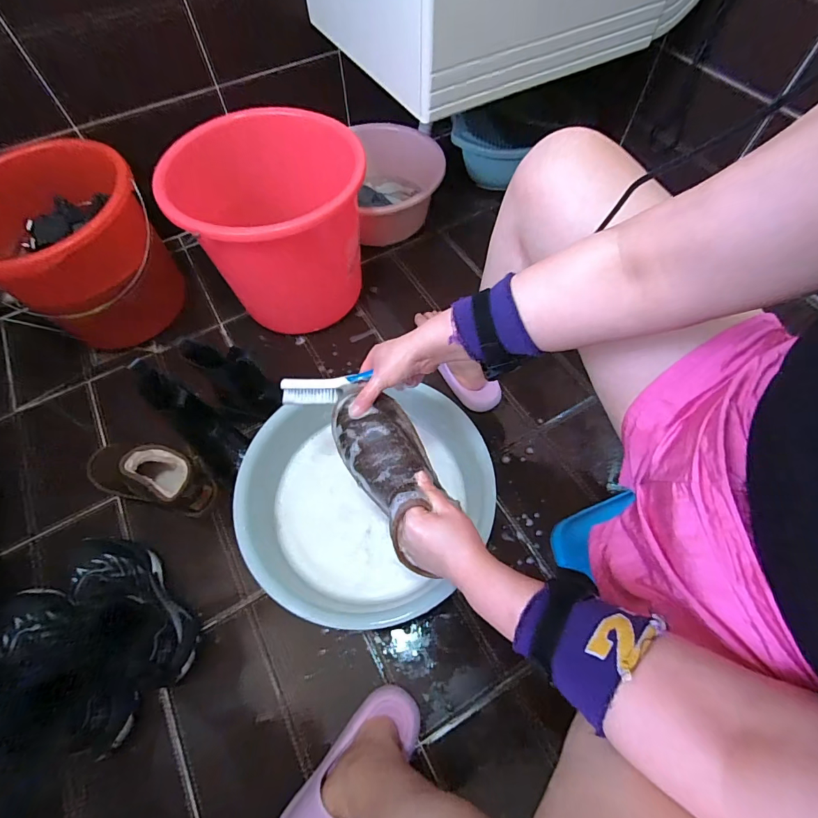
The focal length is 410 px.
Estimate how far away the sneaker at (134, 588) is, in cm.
65.3
